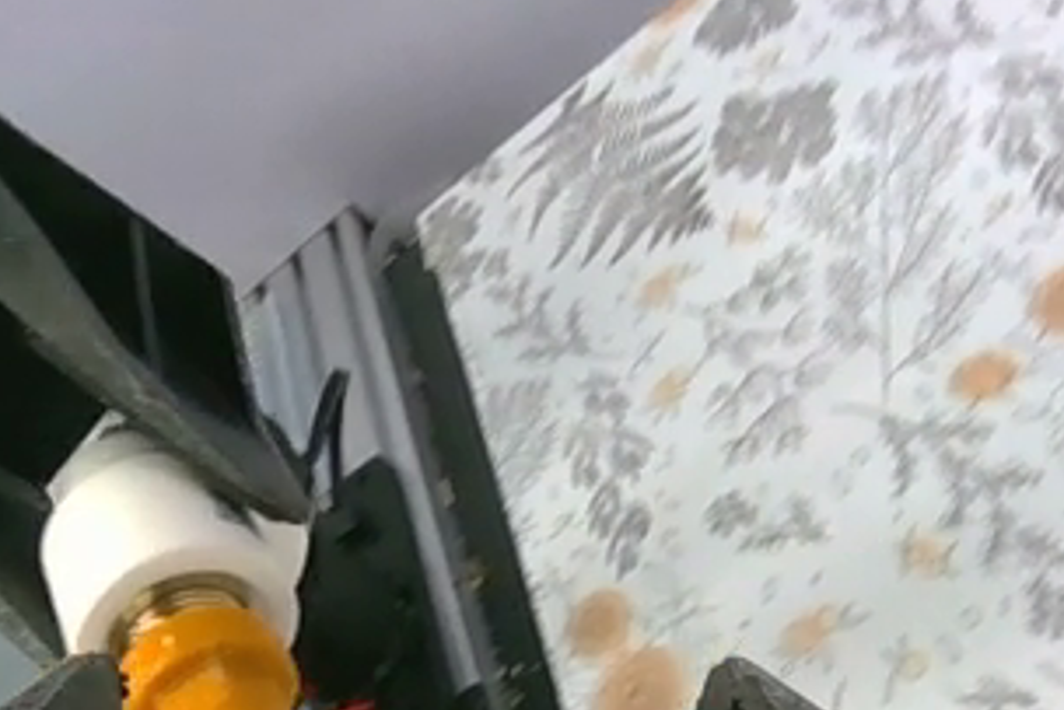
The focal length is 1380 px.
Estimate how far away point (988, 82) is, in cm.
52.2
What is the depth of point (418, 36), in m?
0.74
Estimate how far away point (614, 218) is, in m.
0.64
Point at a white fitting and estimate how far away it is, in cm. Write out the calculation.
Location: (138, 526)
Opposite edges: (43, 535), (306, 535)
Apparent size = 306 - 43 = 263 px
Real size ~ 4.4 cm
Distance from the camera = focal length * real size / apparent size = 1380 * 4.4 / 263 = 23.1 cm
